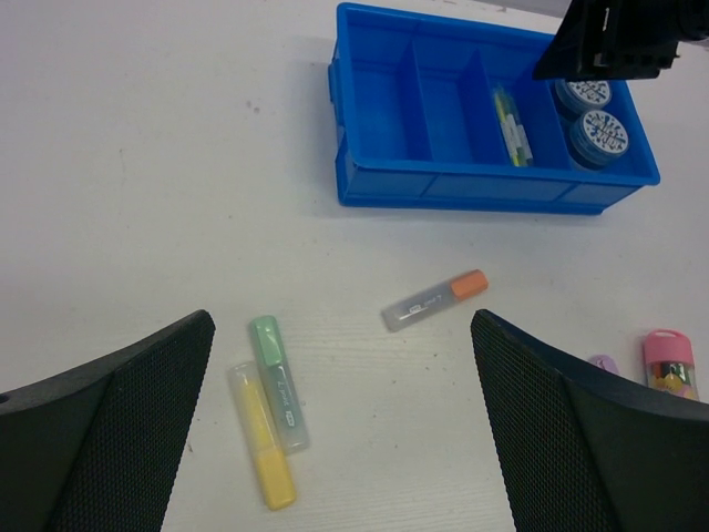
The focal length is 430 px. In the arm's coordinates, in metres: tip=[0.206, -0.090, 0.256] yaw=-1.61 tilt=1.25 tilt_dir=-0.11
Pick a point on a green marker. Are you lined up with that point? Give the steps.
Green marker: pixel (278, 382)
Where the gripper would land if lowered straight down: (288, 406)
Gap right in the image ≈ -0.010 m
Gap up in the image ≈ 0.019 m
Image right, in the arm's axes = (cos(yaw), sin(yaw)) = (cos(-1.61), sin(-1.61)) = (-0.039, -0.999)
Image up, in the arm's axes = (-sin(yaw), cos(yaw)) = (0.999, -0.039)
Move = gap right * image right + gap up * image up = -0.010 * (-0.039, -0.999) + 0.019 * (0.999, -0.039) = (0.019, 0.009) m
Target = tip + move = (0.206, -0.090) + (0.019, 0.009) = (0.225, -0.081) m
Distance to move = sqrt(0.019^2 + 0.009^2) = 0.021 m
Lined up (within 0.02 m)? 0.021 >= 0.02, so no
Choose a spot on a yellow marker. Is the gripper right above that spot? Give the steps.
Yellow marker: pixel (263, 454)
Where the gripper would land if lowered straight down: (288, 406)
Gap right in the image ≈ -0.019 m
Gap up in the image ≈ -0.038 m
Image right, in the arm's axes = (cos(yaw), sin(yaw)) = (cos(-1.61), sin(-1.61)) = (-0.039, -0.999)
Image up, in the arm's axes = (-sin(yaw), cos(yaw)) = (0.999, -0.039)
Move = gap right * image right + gap up * image up = -0.019 * (-0.039, -0.999) + (-0.038) * (0.999, -0.039) = (-0.037, 0.020) m
Target = tip + move = (0.206, -0.090) + (-0.037, 0.020) = (0.169, -0.070) m
Distance to move = sqrt((-0.037)^2 + 0.020^2) = 0.042 m
Lined up (within 0.02 m)? 0.042 >= 0.02, so no
